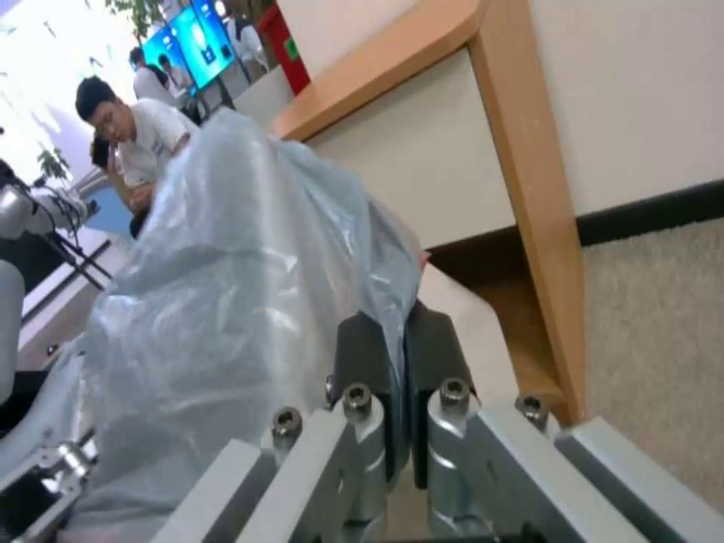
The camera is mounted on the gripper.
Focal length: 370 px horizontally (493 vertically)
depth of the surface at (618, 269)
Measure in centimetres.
66.5 centimetres, roughly.
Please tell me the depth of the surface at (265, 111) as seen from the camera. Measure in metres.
It's roughly 1.115 metres from the lens.
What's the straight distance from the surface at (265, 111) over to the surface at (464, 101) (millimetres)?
Just about 896 millimetres.
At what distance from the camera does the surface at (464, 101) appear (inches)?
Somewhere near 13.7 inches.
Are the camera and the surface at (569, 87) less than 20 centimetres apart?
no
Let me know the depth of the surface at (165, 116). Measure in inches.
It's about 77.6 inches away.
